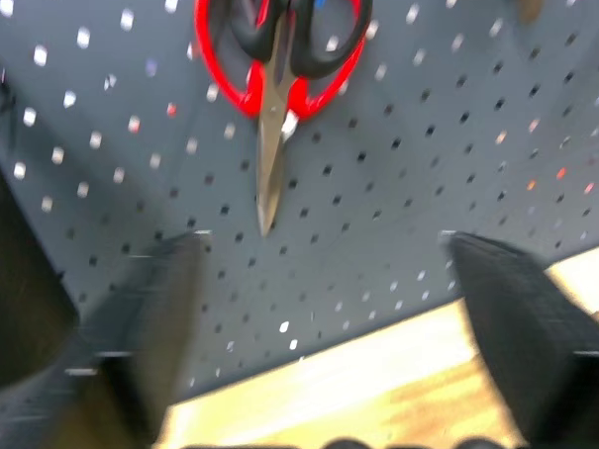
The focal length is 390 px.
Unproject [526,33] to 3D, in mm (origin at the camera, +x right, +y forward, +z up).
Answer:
(137, 234, 116)

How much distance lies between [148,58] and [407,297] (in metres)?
0.261

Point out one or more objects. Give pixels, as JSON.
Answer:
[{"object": "small scissors", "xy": [260, 47]}]

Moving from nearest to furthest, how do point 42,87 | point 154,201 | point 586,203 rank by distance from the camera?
point 42,87, point 154,201, point 586,203

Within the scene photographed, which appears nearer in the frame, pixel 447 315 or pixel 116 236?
pixel 116 236

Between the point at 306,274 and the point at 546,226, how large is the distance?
0.199 metres

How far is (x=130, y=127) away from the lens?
0.223 meters

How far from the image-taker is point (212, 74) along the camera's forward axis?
212 mm

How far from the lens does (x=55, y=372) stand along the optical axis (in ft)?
0.201

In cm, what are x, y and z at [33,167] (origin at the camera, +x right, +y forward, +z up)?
(-15.6, 22.4, 3.3)

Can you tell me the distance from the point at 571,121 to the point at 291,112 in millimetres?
199

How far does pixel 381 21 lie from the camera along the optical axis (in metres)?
0.215

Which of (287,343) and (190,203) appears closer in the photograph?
(190,203)

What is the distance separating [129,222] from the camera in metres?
0.252

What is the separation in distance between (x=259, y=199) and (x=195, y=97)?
0.242 feet

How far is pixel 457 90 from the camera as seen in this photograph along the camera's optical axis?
24.4 centimetres

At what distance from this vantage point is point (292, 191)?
10.27 inches

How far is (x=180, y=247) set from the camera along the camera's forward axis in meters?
0.090
